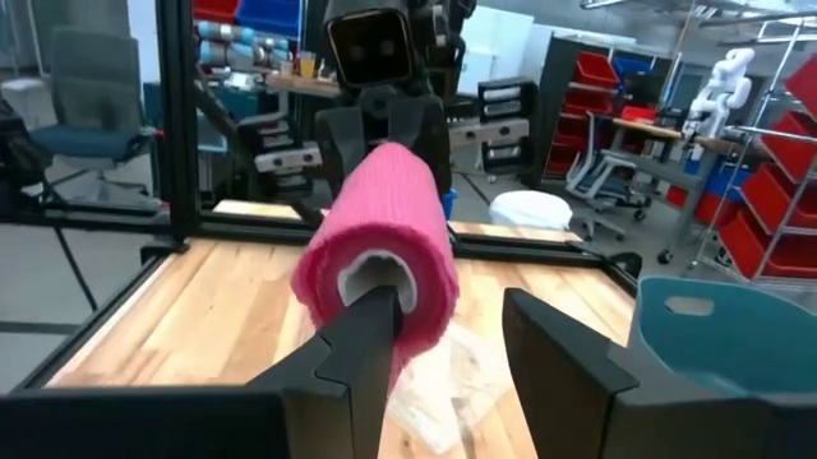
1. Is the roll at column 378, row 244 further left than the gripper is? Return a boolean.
true
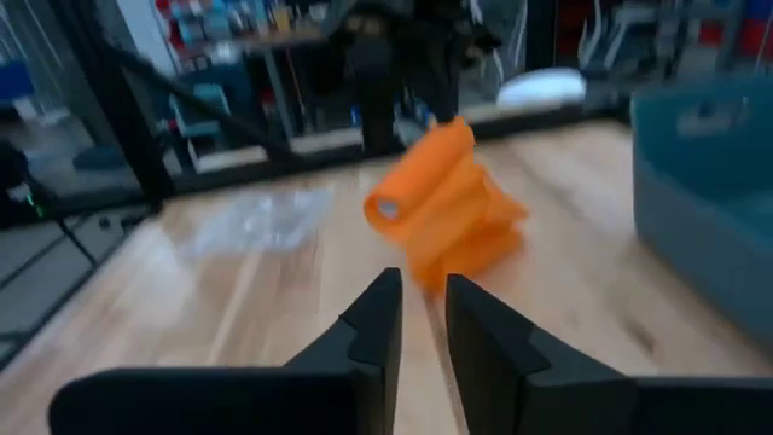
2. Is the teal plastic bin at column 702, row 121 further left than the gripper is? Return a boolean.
false
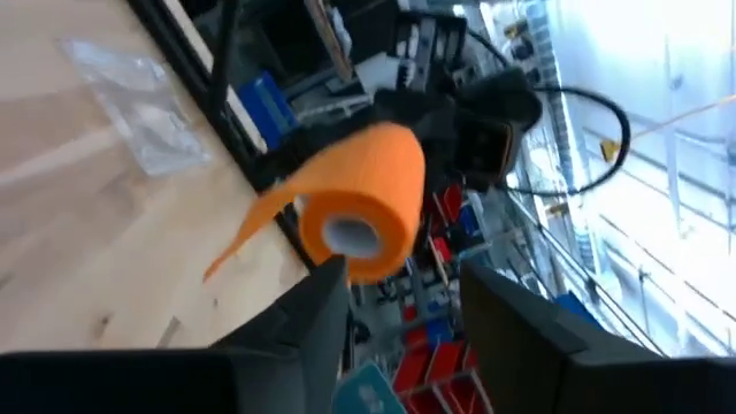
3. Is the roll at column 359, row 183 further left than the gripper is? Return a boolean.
true
